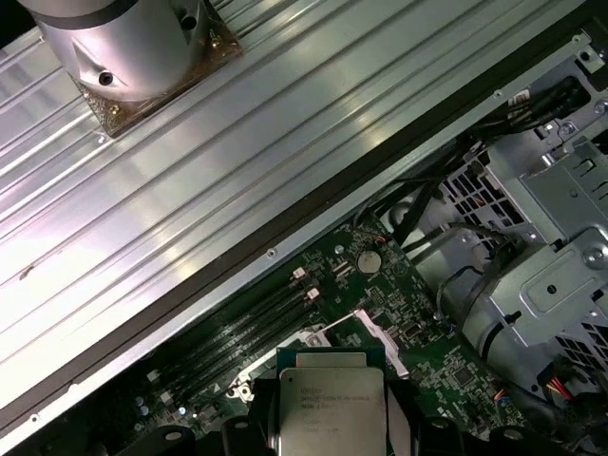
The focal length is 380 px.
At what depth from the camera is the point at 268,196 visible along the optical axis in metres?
0.37

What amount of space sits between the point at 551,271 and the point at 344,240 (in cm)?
15.4

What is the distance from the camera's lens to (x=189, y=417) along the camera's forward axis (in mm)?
317

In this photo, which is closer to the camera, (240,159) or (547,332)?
(547,332)

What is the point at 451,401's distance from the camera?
311mm

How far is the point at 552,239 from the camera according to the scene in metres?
0.24

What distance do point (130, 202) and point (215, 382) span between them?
0.19m

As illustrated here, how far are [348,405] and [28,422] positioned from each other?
0.503ft

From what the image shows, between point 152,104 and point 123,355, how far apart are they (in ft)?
0.90

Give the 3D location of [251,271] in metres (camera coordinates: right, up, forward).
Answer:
(-0.025, -0.018, 0.181)

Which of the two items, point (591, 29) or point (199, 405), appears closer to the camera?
point (591, 29)

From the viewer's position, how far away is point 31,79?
388 millimetres

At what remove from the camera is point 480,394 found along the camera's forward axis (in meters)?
0.31

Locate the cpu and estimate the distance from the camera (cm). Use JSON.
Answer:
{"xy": [332, 404], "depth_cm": 14.9}

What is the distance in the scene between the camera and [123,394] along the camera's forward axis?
0.32 meters

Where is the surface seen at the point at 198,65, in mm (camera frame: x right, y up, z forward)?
(-103, 167, 370)

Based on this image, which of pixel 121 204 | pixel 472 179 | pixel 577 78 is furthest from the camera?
pixel 121 204

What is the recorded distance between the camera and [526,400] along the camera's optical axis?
0.32 m
